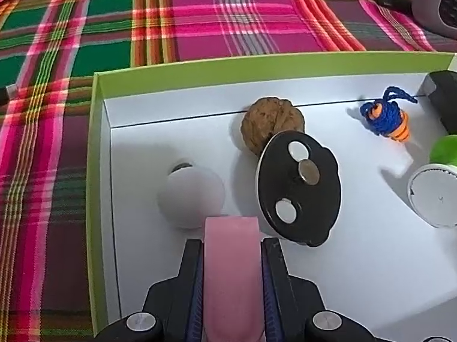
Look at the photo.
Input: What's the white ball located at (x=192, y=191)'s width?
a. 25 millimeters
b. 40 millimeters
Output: a
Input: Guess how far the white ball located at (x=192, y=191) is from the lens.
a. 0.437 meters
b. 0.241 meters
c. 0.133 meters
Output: c
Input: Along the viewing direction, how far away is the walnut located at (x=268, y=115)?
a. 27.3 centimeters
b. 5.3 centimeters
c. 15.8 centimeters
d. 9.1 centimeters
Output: c
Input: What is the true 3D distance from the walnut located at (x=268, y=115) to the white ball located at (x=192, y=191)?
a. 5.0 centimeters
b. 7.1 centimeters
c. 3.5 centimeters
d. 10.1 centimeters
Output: a
